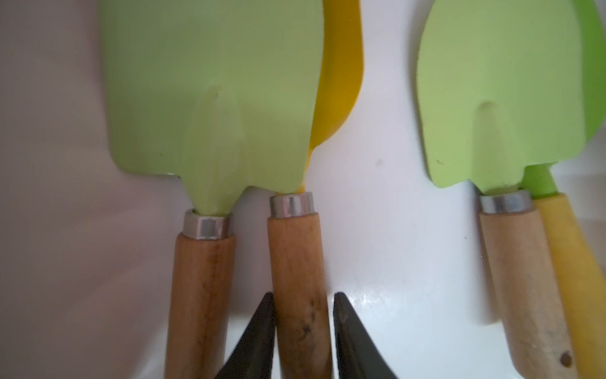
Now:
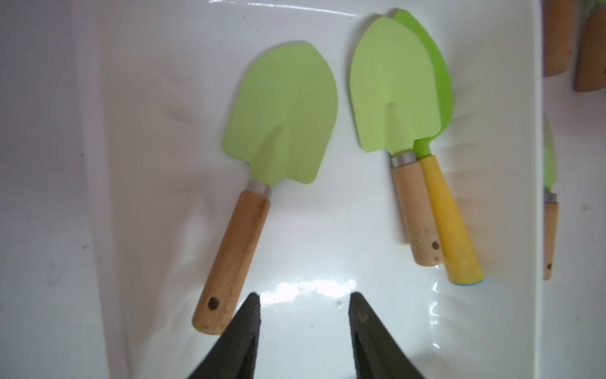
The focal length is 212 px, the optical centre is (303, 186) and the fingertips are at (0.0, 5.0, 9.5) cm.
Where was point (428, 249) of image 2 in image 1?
[550, 364]
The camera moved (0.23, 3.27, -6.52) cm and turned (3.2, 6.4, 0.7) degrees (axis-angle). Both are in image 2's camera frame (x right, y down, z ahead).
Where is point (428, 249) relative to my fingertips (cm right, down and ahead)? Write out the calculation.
In image 1: (550, 364)
Lens distortion: small
With the camera's turn undone = (550, 364) rotated by (-3.2, -6.4, -0.7) degrees = (512, 360)
Disparity in y = 360 − 249 = 111 px
Pixels from centre = 360 − 186 = 174 px
Depth = (focal length × move down − pixels from centre × move ahead) ÷ disparity = (212 × 3.27 − 174 × (-6.52)) ÷ 111 = (693.24 − (-1134.48)) ÷ 111 = 1827.72 ÷ 111 = 16.5 cm
Right of the camera ≈ 9.7 cm
Down from the camera ≈ 4.6 cm
From the fingertips = (right, down, depth) − fingertips = (9.7, 4.6, 16.5) − (0.0, 5.0, 9.5) = (9.7, -0.4, 7.0) cm
Would the fingertips close on that exact spot? no
